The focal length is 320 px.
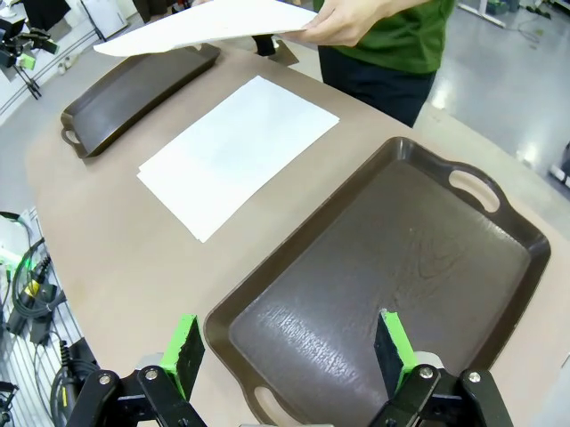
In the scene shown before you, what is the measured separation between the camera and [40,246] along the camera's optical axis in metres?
0.670

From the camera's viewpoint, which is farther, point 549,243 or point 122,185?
point 122,185

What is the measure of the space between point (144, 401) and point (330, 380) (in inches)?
11.03

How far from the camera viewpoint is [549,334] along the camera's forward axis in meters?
0.299

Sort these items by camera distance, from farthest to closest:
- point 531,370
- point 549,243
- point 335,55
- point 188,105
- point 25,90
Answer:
1. point 25,90
2. point 335,55
3. point 188,105
4. point 549,243
5. point 531,370

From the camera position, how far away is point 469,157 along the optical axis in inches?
56.31

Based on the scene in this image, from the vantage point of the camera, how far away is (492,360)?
0.280m

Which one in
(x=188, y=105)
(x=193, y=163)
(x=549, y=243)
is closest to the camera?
(x=549, y=243)

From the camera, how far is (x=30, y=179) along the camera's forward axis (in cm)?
61.4

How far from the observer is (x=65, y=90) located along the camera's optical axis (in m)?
2.795

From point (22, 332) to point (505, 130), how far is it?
7.405 ft

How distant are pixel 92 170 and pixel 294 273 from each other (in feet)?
1.564

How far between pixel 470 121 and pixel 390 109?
118.9 cm

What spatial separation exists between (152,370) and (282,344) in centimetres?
27.9

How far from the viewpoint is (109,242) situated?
476 millimetres

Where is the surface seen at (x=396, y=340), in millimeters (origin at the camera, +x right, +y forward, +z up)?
(43, 116, -46)

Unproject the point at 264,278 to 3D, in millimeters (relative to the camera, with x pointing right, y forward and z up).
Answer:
(-26, 387, -67)

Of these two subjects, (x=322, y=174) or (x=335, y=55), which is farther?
(x=335, y=55)

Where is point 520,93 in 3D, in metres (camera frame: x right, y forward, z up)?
(1.548, 1.600, 0.860)

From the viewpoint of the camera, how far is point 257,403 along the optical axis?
30.8 centimetres

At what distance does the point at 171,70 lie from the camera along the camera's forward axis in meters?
0.681

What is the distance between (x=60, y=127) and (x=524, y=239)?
103.1cm

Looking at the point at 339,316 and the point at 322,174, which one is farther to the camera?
the point at 322,174
